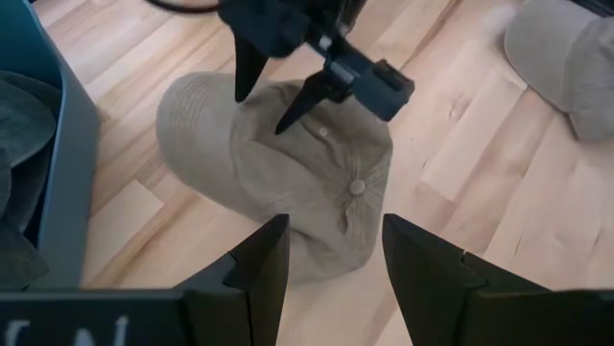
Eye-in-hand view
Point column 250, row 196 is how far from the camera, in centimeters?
It's about 27.1 centimeters away.
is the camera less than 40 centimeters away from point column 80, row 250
yes
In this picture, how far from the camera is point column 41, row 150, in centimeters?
It's about 23.4 centimeters away.
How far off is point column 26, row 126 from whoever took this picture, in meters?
It's about 0.236 meters away.
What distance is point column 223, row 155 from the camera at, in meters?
Estimated at 0.280 meters.
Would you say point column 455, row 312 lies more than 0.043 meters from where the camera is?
yes
